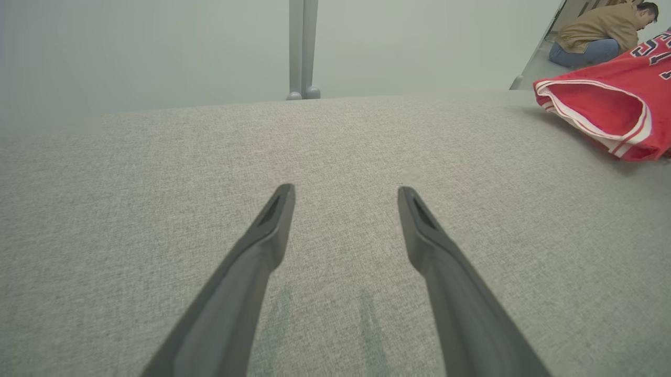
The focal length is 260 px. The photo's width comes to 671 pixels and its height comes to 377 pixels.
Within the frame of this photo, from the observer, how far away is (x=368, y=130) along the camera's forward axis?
28.1 cm

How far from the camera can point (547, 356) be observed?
13.7 centimetres

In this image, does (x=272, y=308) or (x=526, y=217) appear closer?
(x=272, y=308)

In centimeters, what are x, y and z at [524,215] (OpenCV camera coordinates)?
(16.0, 3.0, 21.0)

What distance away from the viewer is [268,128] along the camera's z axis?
265 millimetres

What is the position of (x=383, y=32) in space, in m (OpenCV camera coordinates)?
(0.124, -0.368, 0.629)

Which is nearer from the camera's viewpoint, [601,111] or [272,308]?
[272,308]

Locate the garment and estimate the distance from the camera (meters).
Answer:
(608, 112), 0.330 meters

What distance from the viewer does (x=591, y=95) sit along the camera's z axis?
1.135ft

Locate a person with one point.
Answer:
(603,31)

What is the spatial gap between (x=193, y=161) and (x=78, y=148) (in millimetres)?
105

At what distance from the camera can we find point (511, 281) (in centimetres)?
16.6

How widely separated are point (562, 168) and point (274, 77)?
1.775 ft

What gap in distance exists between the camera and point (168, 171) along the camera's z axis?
0.662 feet

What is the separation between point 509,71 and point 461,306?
1.160 meters

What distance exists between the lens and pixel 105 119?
252 millimetres

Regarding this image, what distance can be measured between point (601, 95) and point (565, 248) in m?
0.302

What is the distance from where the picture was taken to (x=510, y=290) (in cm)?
16.1

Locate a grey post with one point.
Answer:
[307, 50]

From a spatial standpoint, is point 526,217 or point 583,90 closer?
point 526,217
